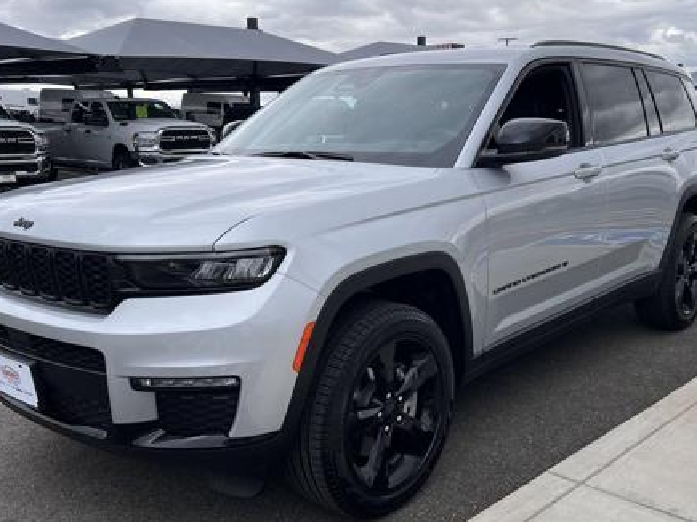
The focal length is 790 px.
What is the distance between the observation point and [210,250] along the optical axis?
243 centimetres

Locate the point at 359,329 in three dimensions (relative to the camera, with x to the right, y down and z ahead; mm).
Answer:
(39, 235, 2733)

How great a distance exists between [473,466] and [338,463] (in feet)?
3.10

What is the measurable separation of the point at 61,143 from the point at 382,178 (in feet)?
58.6

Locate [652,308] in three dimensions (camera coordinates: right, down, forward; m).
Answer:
(2.00, 0.31, 5.17)

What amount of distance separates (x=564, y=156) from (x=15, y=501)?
2.91 meters

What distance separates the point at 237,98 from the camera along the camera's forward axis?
41.7 meters

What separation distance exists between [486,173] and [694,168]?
258cm

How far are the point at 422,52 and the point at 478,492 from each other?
7.80 feet

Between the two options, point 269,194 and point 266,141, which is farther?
point 266,141

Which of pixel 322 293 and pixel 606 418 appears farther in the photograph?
pixel 606 418

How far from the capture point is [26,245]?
2.79 meters

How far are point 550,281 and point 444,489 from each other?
3.82ft

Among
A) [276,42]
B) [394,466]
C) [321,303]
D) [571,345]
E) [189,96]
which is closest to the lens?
[321,303]

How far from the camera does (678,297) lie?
205 inches

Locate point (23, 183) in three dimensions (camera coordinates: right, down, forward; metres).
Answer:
(-6.46, -1.54, 15.92)

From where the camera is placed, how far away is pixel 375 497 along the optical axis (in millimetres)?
2902

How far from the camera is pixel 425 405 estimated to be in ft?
10.2

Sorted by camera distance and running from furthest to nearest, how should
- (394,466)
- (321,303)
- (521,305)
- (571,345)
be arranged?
(571,345) → (521,305) → (394,466) → (321,303)

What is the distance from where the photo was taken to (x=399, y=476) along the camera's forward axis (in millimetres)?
3033

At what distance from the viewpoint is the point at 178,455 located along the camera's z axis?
8.15 feet

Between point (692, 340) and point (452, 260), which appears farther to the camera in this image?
point (692, 340)

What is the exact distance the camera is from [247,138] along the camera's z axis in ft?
13.7
